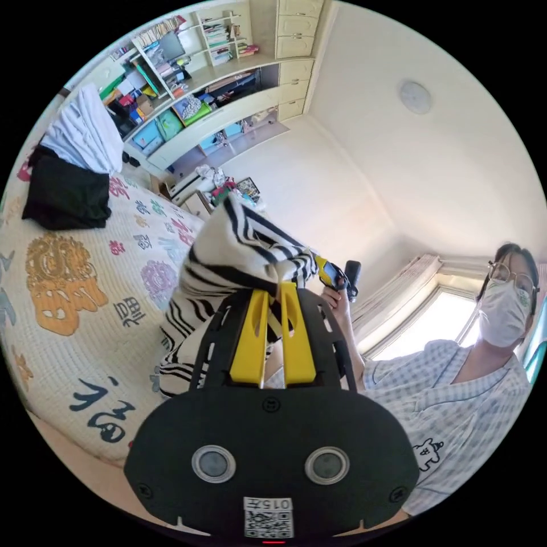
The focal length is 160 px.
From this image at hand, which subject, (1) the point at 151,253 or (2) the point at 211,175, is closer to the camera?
(1) the point at 151,253

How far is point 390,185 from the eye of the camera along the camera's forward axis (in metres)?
1.741

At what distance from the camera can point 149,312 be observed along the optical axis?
0.870ft

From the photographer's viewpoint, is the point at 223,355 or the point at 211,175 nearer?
the point at 223,355

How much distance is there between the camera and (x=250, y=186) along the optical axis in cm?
203.2

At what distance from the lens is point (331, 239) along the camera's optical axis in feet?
7.144

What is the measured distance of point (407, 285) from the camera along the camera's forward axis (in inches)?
64.86

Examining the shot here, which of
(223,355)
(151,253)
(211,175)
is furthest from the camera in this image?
(211,175)

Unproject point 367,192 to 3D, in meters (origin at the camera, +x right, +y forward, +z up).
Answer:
(1.462, 2.075, 1.373)

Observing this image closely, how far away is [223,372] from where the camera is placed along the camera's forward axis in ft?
0.198

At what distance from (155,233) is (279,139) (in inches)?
100.13

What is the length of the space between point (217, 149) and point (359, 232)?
2561 millimetres

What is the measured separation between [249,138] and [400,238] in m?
2.975

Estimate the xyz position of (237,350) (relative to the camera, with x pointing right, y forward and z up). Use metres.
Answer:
(-0.018, 0.070, -0.034)

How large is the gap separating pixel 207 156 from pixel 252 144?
0.715 m

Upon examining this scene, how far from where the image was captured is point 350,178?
80.31 inches

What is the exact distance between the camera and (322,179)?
80.50 inches

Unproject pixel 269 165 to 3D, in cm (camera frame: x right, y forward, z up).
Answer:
(-9.0, 200.1, 165.8)

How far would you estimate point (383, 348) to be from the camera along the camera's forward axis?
1501 millimetres

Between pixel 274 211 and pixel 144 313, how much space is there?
83.58 inches

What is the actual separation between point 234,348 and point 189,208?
1.918m

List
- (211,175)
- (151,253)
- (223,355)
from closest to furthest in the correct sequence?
(223,355) < (151,253) < (211,175)

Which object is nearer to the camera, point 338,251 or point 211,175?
point 211,175
